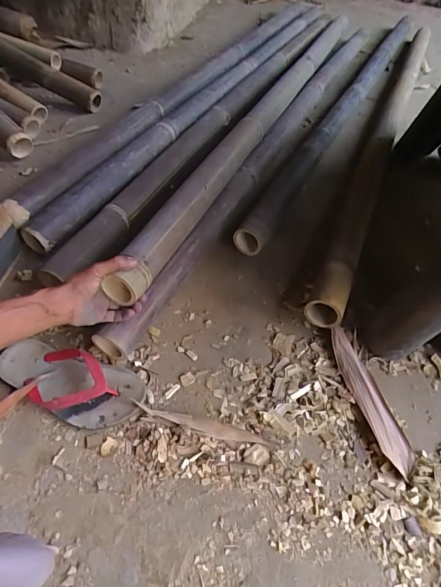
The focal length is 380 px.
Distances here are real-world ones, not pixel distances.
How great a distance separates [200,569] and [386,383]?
1.205 ft

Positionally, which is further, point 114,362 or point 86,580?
point 114,362

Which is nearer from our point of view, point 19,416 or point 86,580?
point 86,580

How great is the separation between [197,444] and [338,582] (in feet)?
0.756

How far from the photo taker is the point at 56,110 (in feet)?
3.474

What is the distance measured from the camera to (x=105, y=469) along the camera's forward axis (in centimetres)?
50.6

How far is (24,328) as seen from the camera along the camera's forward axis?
17.61 inches

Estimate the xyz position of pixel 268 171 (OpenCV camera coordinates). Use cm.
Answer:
(10.5, -26.9, 82.5)

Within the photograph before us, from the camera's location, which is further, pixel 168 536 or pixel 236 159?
pixel 236 159

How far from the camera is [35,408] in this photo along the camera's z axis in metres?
0.545

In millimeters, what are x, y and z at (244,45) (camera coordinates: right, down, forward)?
(69, -707, 1070)

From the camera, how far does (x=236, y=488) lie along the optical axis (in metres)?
0.496

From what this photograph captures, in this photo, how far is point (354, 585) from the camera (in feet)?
1.444

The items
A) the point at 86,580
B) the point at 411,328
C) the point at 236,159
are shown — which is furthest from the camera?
the point at 236,159

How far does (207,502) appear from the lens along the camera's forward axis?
486 mm

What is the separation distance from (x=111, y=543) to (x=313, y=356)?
380mm

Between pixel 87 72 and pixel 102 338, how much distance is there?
3.082ft

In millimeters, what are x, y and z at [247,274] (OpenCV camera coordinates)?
(51, -35, 705)

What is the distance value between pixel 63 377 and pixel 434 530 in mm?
537

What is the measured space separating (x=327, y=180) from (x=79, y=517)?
2.496ft

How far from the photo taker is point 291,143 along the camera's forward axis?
89.6cm

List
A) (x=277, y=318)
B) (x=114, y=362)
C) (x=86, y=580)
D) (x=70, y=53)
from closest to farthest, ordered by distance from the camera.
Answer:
(x=86, y=580) → (x=114, y=362) → (x=277, y=318) → (x=70, y=53)

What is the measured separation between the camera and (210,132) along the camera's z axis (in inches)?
35.27
